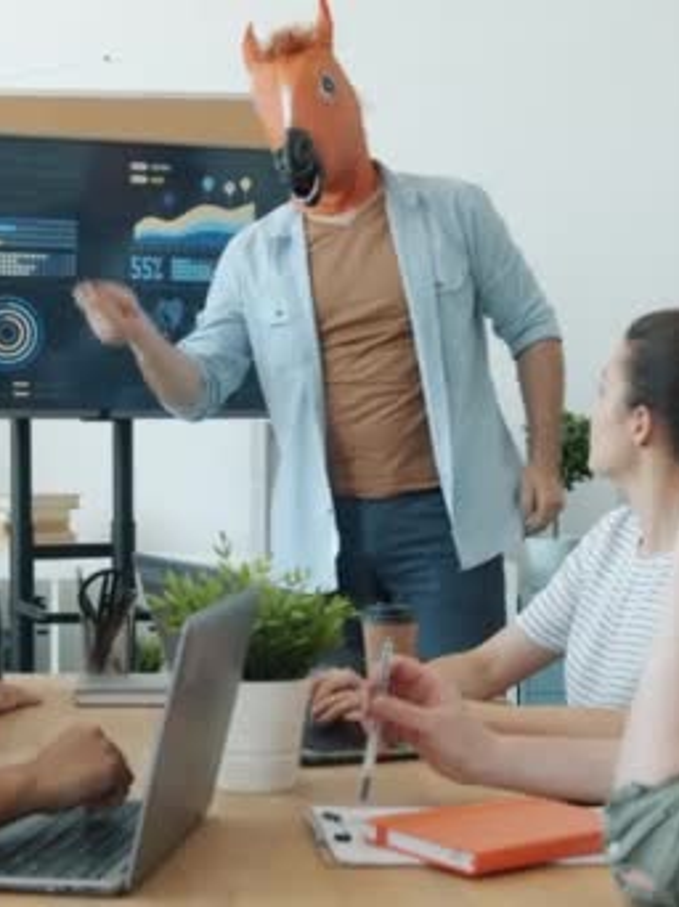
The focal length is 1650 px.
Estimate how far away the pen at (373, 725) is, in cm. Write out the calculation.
Edges: (386, 637), (359, 803)
Actual span across the view ~ 15.5 cm
Span in pixels = sqrt((386 - 359)**2 + (803 - 637)**2) = 168 px
Depth = focal length * actual span / span in pixels = 1650 * 15.5 / 168 = 152.2 cm
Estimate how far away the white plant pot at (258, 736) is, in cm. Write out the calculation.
Edges: (271, 681), (256, 794)
Actual span across the view ~ 10.5 cm
Span in pixels = sqrt((271 - 256)**2 + (794 - 681)**2) = 114 px
Depth = focal length * actual span / span in pixels = 1650 * 10.5 / 114 = 152.0 cm
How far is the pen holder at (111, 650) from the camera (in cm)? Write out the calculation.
Edges: (103, 624), (103, 674)
Actual span across the view ~ 6.6 cm
Span in pixels = 674 - 624 = 50 px
Depth = focal length * actual span / span in pixels = 1650 * 6.6 / 50 = 217.8 cm
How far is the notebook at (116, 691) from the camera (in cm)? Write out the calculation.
Edges: (74, 689), (168, 689)
Actual span across the view ~ 11.8 cm
Span in pixels = 168 - 74 = 94 px
Depth = focal length * actual span / span in pixels = 1650 * 11.8 / 94 = 207.1 cm
